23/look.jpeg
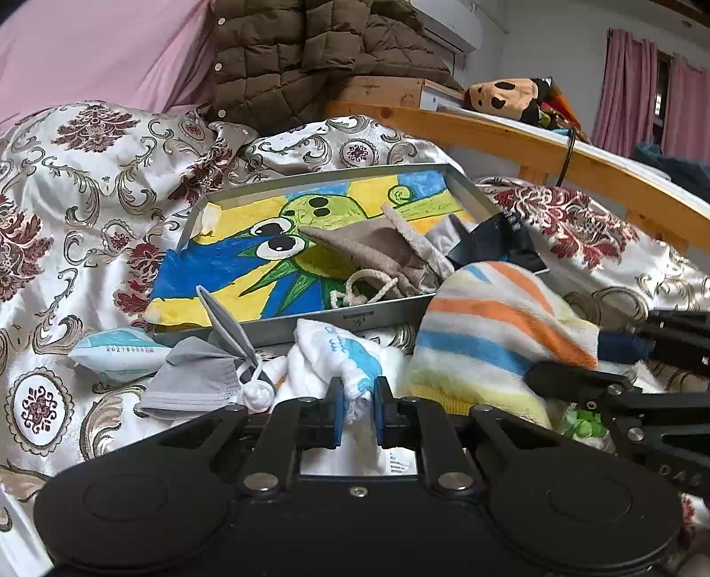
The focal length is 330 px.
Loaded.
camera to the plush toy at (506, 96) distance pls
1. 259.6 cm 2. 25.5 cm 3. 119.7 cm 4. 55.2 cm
4
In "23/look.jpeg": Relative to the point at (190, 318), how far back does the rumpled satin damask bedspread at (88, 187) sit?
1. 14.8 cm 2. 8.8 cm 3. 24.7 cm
2
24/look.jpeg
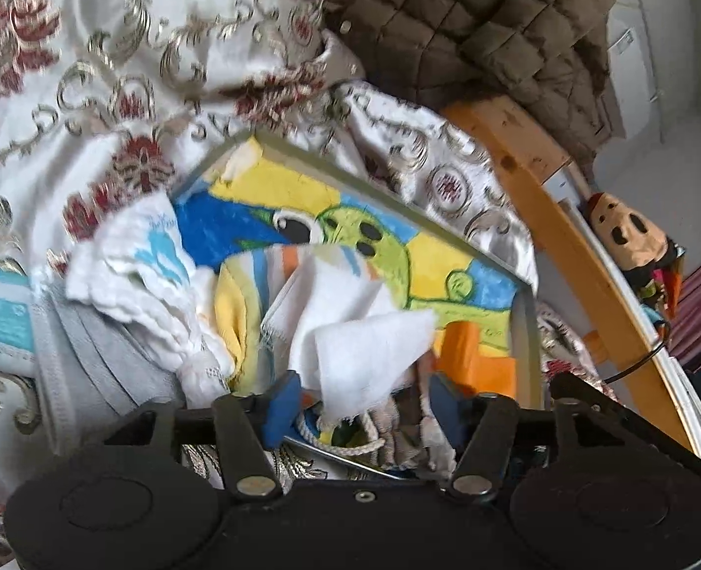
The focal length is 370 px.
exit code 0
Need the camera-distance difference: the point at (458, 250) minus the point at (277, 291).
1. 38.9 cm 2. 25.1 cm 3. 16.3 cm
3
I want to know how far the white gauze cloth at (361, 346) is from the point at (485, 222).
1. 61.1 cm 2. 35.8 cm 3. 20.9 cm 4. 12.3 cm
2
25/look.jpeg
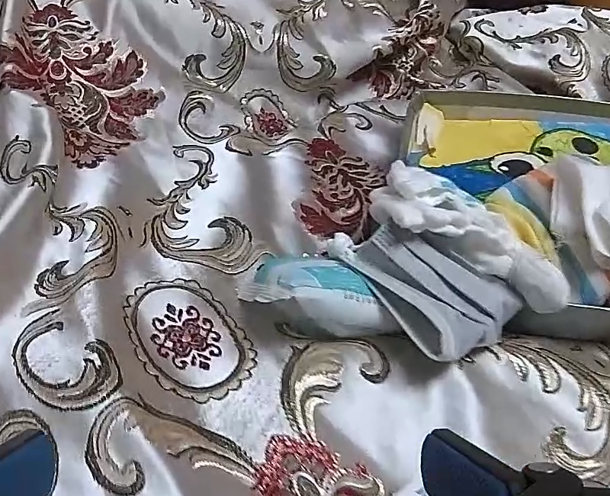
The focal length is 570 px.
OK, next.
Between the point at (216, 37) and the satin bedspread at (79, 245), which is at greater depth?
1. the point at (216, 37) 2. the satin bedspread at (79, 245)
1
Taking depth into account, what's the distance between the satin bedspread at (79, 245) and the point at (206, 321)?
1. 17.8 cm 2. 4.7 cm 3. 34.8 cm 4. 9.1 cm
4
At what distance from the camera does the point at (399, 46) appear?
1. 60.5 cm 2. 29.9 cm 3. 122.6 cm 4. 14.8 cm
1
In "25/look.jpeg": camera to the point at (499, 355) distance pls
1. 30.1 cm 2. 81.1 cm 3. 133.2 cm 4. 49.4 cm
1
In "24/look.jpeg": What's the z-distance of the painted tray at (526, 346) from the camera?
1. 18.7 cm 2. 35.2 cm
2
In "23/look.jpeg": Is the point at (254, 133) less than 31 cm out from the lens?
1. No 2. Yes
1
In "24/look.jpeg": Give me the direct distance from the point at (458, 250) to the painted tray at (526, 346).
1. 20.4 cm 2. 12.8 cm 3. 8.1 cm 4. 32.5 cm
2
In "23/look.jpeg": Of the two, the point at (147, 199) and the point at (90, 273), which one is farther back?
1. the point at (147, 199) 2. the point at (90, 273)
1
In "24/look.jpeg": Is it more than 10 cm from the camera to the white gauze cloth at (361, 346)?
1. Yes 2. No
1
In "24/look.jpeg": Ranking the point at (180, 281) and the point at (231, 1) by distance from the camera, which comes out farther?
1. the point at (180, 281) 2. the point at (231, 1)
2
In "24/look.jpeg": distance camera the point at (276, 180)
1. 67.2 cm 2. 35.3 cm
2
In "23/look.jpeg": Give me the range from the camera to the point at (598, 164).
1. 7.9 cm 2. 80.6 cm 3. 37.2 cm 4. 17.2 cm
3
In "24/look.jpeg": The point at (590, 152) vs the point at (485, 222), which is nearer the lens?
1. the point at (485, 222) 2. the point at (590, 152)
1
